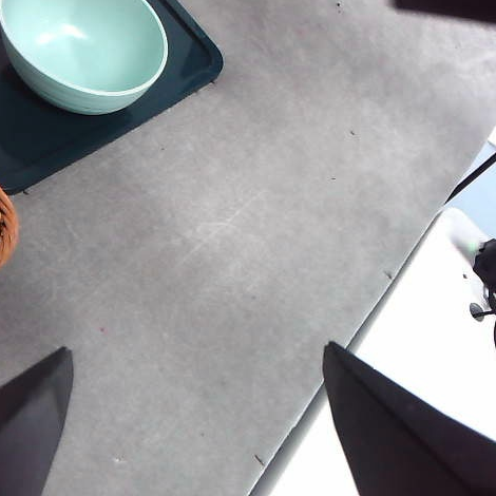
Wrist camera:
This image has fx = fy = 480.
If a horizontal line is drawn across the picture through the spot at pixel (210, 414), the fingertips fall above it.
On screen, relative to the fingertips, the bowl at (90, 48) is higher.
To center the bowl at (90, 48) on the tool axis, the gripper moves 9 centimeters to the left and 8 centimeters up.
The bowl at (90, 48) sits 35 centimeters from the gripper's fingertips.
